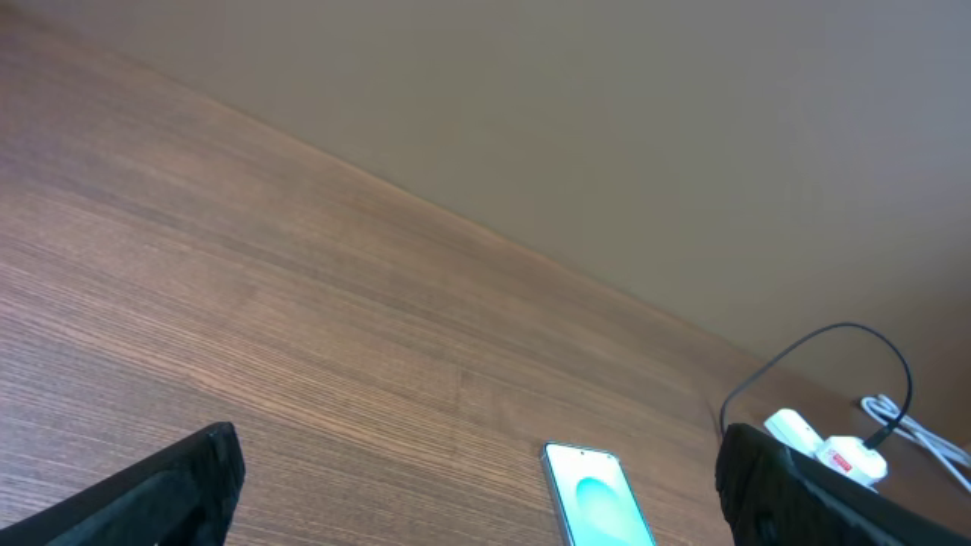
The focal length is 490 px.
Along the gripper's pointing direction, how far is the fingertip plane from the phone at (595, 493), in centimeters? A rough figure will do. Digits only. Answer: 17
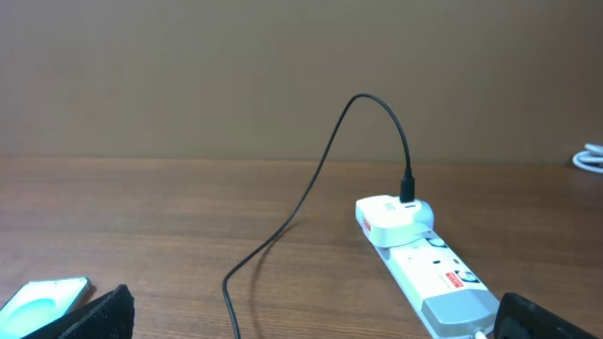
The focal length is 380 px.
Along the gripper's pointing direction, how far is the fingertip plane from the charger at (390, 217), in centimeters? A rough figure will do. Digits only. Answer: 25
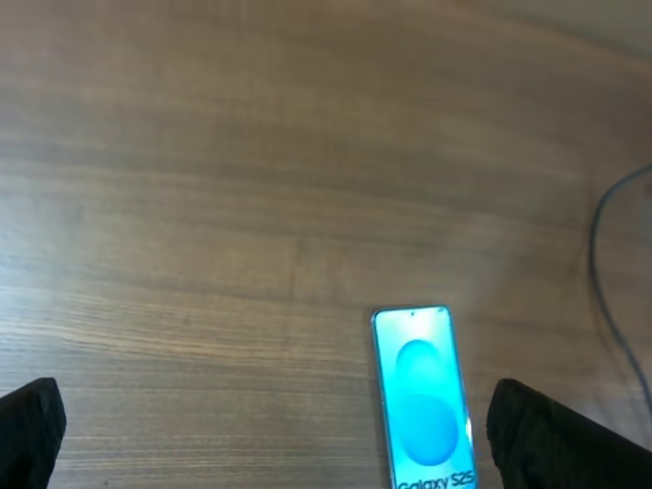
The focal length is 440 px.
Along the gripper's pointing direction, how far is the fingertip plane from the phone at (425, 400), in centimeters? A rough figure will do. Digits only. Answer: 18
